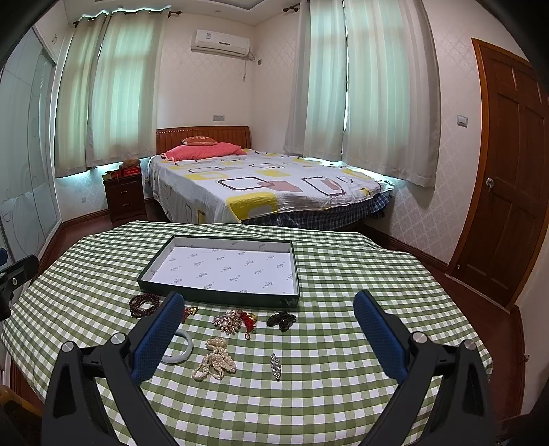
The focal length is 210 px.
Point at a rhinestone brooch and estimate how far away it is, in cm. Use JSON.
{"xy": [231, 320], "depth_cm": 33.8}
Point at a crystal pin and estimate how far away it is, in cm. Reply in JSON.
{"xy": [275, 366], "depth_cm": 26.8}
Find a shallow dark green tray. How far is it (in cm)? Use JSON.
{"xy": [219, 296], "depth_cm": 37.3}
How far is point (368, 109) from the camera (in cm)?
140.9
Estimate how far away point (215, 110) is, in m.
2.517
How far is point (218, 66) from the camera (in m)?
2.194
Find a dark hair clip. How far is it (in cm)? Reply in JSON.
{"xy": [281, 320], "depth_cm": 33.8}
